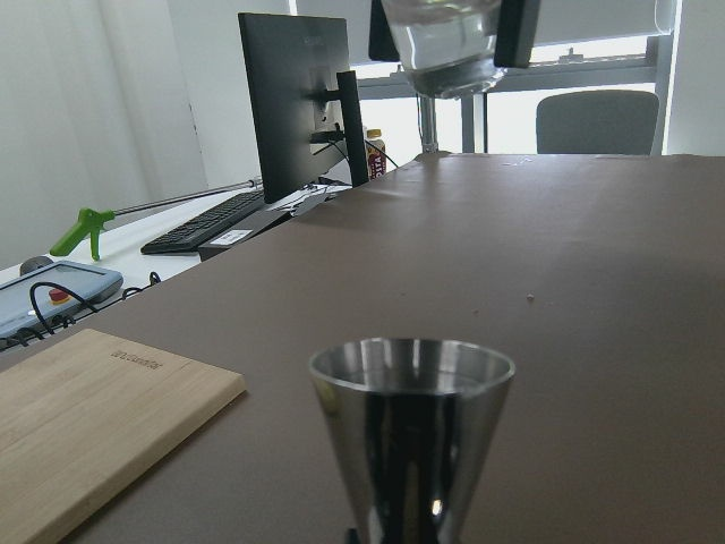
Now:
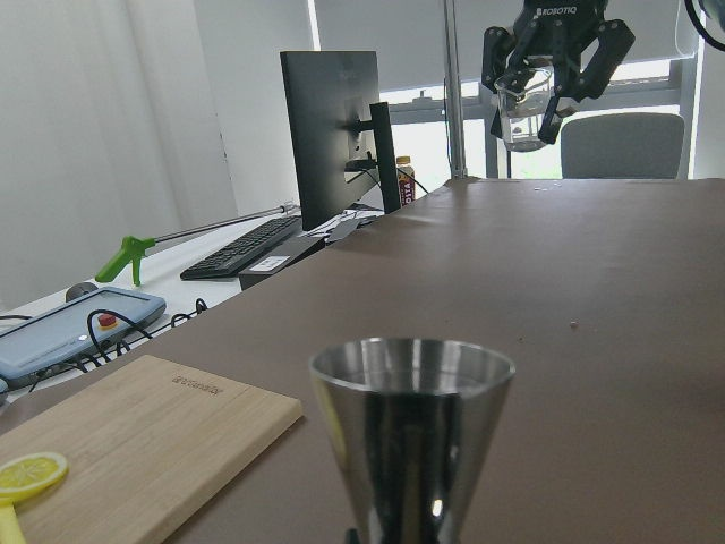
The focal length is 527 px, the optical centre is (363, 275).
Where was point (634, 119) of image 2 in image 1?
[610, 96]
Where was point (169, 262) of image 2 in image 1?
[131, 236]
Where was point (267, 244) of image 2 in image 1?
[233, 218]
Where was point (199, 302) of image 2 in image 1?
[153, 275]
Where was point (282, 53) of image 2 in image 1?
[240, 15]
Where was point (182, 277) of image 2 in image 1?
[143, 251]
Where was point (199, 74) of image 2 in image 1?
[167, 42]
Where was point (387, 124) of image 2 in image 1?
[355, 93]
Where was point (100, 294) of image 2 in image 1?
[55, 268]
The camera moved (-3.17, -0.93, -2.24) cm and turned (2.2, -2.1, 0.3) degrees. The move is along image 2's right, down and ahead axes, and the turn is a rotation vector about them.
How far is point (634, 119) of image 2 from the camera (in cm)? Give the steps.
Match in image 1: (610, 96)
Lens distortion: small
With the camera's turn undone = (610, 96) rotated by (-2.2, 2.1, -0.3) degrees = (630, 114)
Parallax in y = 114 - 119 = -5 px, too small to triangulate
Depth by eye ~ 201.5 cm
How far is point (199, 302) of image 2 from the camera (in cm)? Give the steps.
Match in image 1: (153, 275)
Lens distortion: small
With the camera's turn undone = (153, 275) rotated by (-2.2, 2.1, -0.3) degrees = (175, 296)
Parallax in x = 175 - 199 = -24 px
Pixels from centre = 175 - 363 = -188 px
Depth = (focal length * move right - pixels from centre * move ahead) / parallax = (527 * (-3.17) - (-188) * (-2.24)) / (-24) = (-1670.59 - 421.12) / (-24) = -2091.71 / (-24) = 87.2 cm
